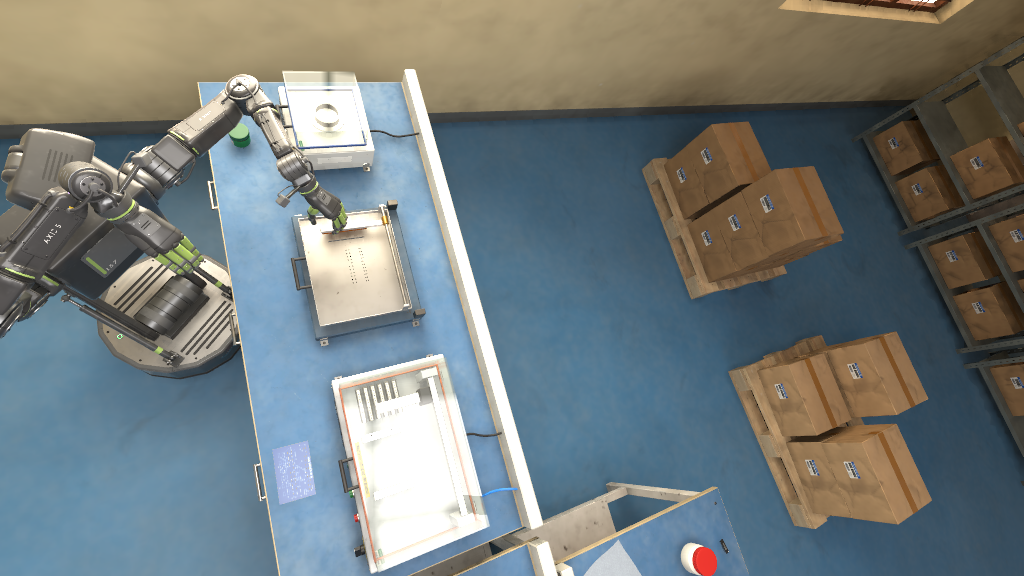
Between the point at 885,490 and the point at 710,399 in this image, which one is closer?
the point at 885,490

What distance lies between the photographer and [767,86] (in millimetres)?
3746

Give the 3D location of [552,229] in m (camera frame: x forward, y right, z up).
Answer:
(3.004, 0.256, 0.370)

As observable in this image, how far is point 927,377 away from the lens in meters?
3.822

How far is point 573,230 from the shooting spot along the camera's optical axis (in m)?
3.058

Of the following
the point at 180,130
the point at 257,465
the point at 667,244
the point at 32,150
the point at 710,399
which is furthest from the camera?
the point at 667,244

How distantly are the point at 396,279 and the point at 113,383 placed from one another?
1383 mm

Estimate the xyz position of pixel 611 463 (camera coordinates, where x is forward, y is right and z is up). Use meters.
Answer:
(2.658, 0.557, -0.983)

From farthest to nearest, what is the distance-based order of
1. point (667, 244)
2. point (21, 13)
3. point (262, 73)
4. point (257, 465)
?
point (667, 244) > point (262, 73) > point (21, 13) > point (257, 465)

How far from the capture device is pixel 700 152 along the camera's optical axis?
2.998 m

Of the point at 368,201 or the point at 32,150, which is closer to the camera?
the point at 32,150

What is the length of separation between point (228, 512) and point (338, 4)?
2172 mm

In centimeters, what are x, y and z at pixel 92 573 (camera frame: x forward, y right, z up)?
(179.7, -158.9, -108.2)

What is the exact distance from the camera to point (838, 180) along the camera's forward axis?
4.226 m

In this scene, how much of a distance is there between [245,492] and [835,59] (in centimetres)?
476.1

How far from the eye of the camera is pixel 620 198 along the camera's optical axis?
3279mm

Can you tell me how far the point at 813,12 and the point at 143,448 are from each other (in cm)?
429.1

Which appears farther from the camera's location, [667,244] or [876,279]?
[876,279]

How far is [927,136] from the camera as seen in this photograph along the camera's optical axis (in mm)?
4247

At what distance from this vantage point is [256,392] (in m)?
1.465

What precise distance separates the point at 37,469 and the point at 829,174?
5492 millimetres

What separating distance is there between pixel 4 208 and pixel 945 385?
6.118 meters

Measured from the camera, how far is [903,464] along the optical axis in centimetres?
256.7
